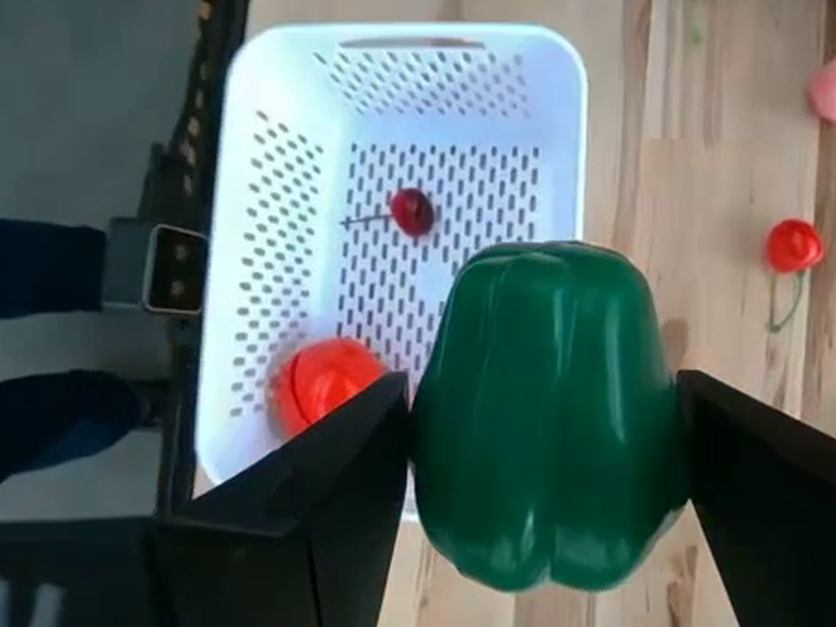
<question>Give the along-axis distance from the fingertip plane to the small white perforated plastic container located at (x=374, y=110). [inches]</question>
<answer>9.2 inches</answer>
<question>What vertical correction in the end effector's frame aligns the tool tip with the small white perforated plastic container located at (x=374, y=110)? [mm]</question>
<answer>up by 37 millimetres</answer>
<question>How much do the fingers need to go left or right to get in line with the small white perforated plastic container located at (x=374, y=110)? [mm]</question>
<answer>left by 73 millimetres</answer>
